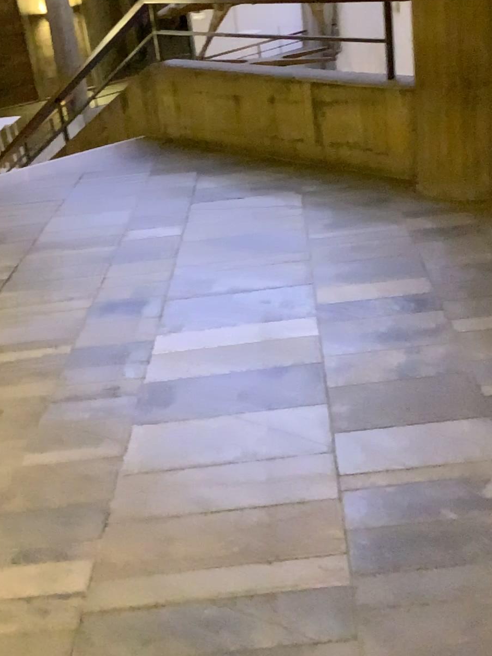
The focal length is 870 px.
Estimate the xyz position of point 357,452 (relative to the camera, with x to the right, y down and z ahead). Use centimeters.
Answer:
(30, 34, 239)

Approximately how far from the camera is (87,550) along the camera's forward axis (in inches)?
85.3

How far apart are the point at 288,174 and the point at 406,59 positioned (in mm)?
936

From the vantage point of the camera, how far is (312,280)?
3467 millimetres

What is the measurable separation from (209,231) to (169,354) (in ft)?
4.07

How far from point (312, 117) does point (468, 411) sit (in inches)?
109

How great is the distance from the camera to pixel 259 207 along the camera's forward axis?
4400mm

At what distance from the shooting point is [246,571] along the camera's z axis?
2031 millimetres

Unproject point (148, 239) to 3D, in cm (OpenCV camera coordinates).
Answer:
(-46, -42, 416)

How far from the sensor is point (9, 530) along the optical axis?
228cm

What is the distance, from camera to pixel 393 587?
1919 millimetres

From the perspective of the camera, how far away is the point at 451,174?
4114 millimetres

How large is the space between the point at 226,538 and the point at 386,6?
306 cm

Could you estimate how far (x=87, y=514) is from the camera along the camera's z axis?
2300 mm

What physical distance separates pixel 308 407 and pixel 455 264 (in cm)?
115

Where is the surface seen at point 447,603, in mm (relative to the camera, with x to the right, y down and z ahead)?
(423, 578, 1854)

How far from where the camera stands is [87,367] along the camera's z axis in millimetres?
3051
